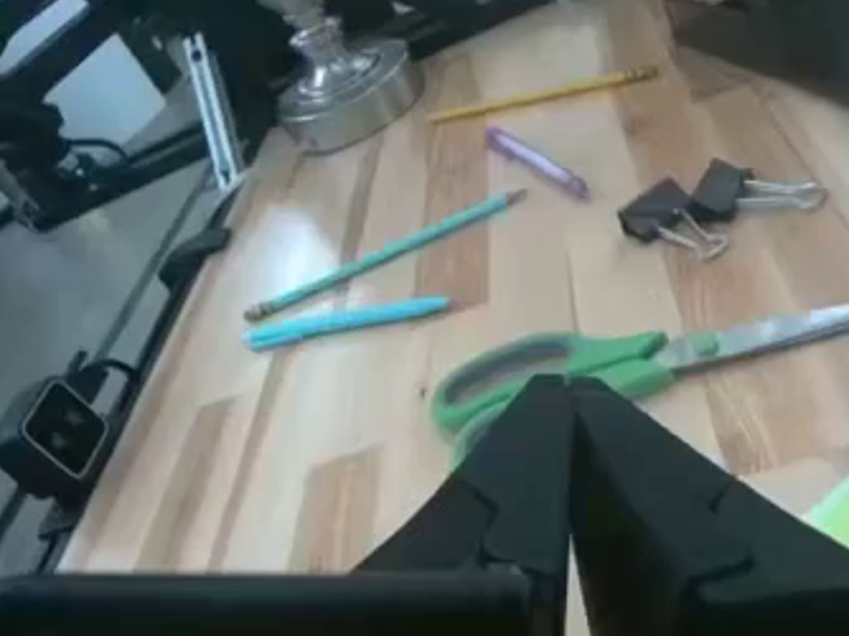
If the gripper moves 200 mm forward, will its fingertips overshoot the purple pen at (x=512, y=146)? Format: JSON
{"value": false}
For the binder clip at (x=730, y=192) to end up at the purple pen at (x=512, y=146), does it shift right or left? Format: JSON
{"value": "left"}
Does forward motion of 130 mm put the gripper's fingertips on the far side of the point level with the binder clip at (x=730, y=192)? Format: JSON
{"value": false}
